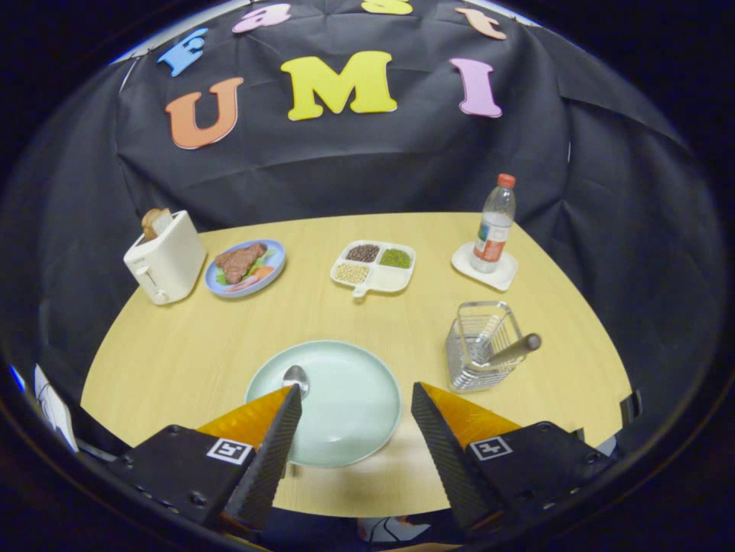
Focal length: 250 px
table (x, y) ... (186,344)
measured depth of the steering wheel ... not in this picture
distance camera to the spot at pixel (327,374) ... 0.31 m
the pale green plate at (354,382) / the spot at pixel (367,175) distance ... 0.72 m
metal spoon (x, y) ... (295,376)
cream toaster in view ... yes
